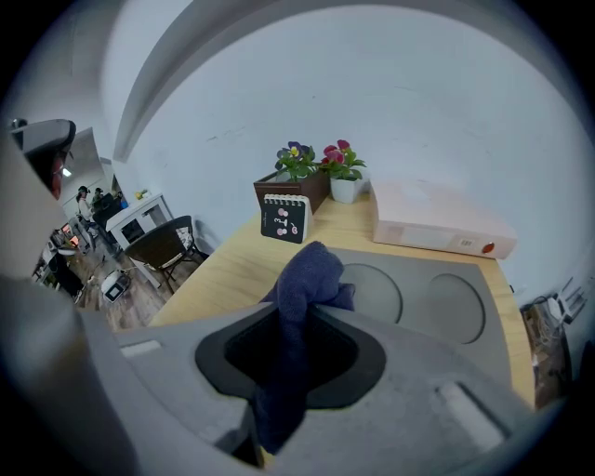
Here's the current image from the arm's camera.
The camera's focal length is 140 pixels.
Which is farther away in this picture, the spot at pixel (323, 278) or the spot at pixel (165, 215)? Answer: My answer is the spot at pixel (165, 215).
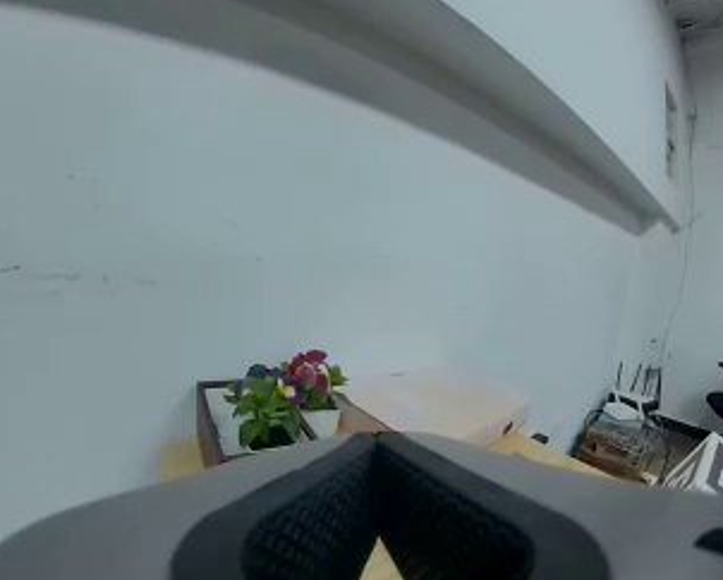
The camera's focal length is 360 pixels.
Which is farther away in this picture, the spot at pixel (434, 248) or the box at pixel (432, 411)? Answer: My answer is the spot at pixel (434, 248).
